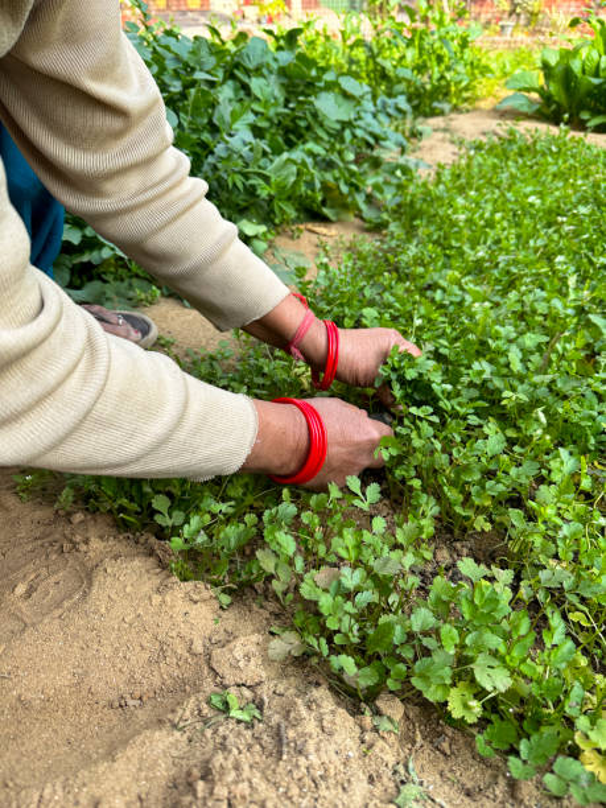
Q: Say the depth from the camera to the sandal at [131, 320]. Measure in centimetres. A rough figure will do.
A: Somewhere near 133 cm.
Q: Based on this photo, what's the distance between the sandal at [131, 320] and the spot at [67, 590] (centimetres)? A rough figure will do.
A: 44 cm
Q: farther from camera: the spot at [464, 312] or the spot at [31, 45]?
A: That would be the spot at [464, 312].
